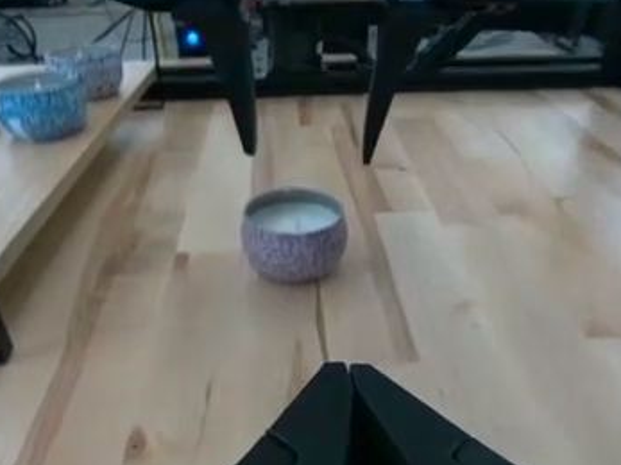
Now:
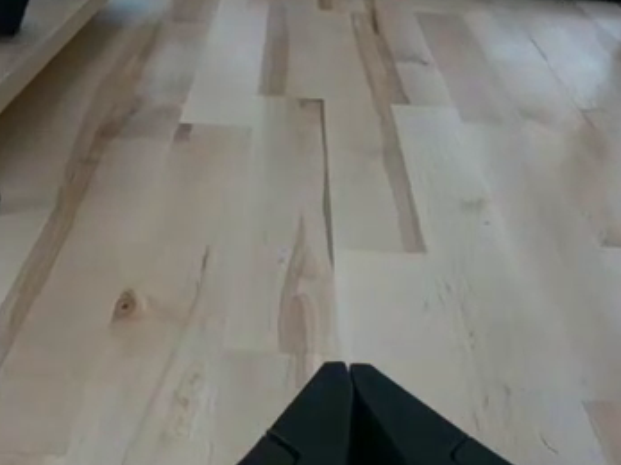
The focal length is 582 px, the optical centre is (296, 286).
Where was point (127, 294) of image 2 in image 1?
[137, 433]
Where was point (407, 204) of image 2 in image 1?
[396, 314]
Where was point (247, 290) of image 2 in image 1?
[251, 419]
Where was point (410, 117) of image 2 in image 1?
[393, 224]
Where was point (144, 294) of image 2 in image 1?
[152, 431]
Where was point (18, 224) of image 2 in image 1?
[31, 369]
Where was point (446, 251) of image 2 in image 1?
[438, 358]
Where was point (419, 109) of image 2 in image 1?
[401, 216]
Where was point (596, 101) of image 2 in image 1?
[568, 189]
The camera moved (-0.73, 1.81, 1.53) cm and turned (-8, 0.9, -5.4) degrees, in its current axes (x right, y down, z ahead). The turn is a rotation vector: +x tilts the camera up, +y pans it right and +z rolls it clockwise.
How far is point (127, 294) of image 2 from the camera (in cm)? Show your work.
Match in image 1: (137, 433)
Lens distortion: small
With the camera's turn undone = (137, 433) rotated by (8, -0.9, 5.4) degrees = (122, 334)
Parallax in y = 334 - 294 = 40 px
Pixels from centre = 334 - 286 = 48 px
Depth = (focal length * move down - pixels from centre * move ahead) / parallax = (582 * 1.81 - 48 * 1.53) / 40 = (1053.42 - 73.44) / 40 = 979.98 / 40 = 24.5 cm
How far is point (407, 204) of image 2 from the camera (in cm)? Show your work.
Match in image 1: (396, 314)
Lens distortion: small
With the camera's turn undone = (396, 314) rotated by (8, -0.9, 5.4) degrees = (388, 242)
Parallax in y = 242 - 204 = 38 px
Pixels from centre = 242 - 286 = -44 px
Depth = (focal length * move down - pixels from centre * move ahead) / parallax = (582 * 1.81 - (-44) * 1.53) / 38 = (1053.42 - (-67.32)) / 38 = 1120.74 / 38 = 29.5 cm
